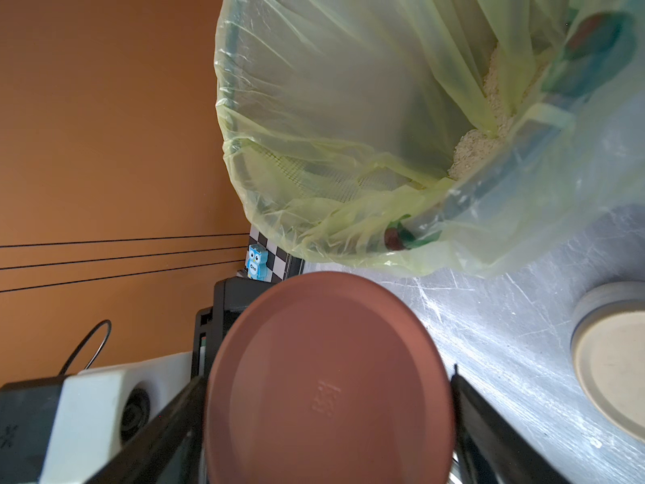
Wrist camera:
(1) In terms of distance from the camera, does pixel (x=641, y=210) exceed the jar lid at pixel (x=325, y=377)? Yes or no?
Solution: Yes
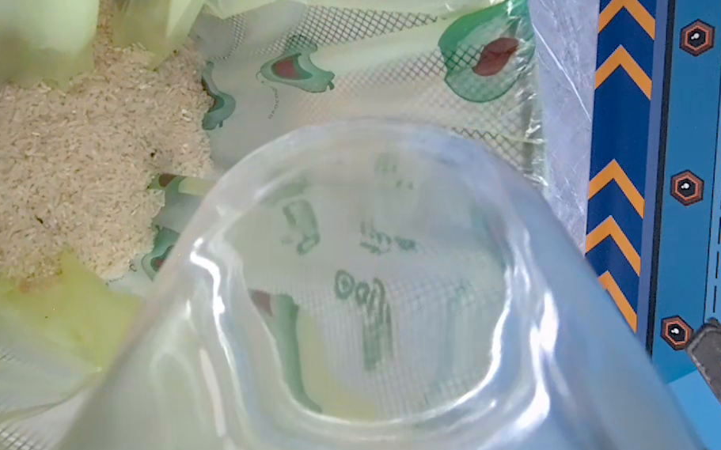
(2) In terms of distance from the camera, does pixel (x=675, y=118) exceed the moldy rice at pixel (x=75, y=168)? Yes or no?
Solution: Yes
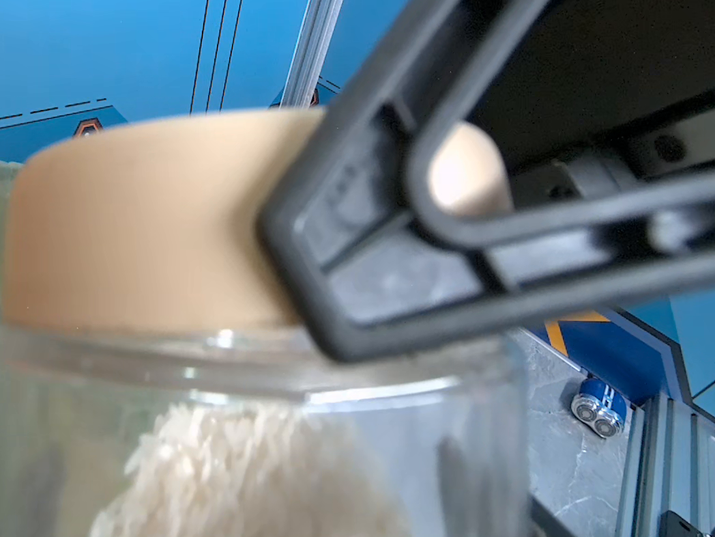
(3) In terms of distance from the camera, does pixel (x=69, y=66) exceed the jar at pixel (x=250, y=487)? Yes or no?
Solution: Yes
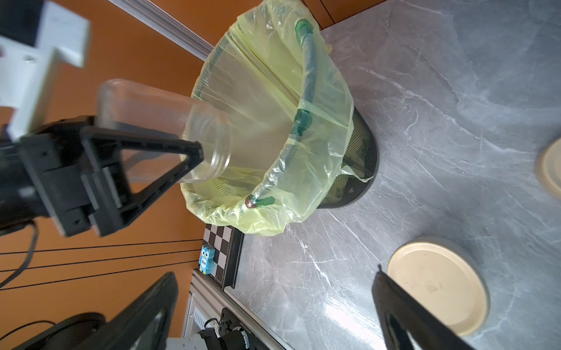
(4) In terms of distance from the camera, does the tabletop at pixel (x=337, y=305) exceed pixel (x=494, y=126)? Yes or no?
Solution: Yes
